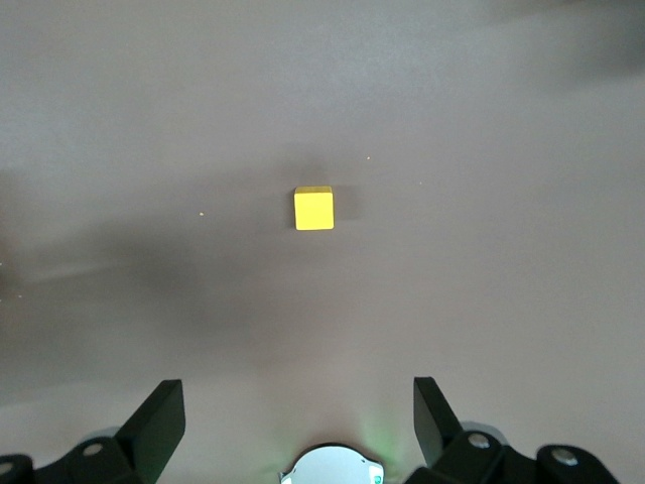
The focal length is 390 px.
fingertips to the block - 35.8 centimetres
